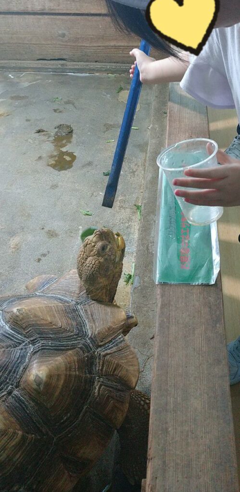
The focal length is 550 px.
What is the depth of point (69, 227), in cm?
124.8
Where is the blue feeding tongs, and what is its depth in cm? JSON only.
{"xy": [124, 133], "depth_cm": 112.8}
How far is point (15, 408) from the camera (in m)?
0.707
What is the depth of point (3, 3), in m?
1.684
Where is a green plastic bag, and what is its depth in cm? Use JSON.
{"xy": [182, 244], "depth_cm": 83.6}
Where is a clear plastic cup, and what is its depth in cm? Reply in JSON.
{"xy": [185, 162], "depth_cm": 84.3}
